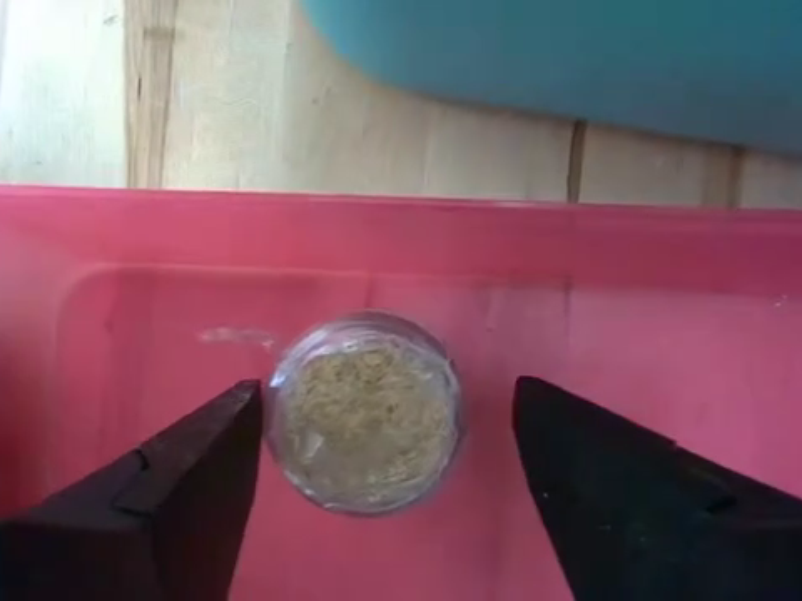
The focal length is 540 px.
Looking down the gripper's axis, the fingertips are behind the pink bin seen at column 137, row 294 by 5 cm.
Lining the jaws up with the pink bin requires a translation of 7 cm left and 0 cm up.
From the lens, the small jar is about 10 cm away.
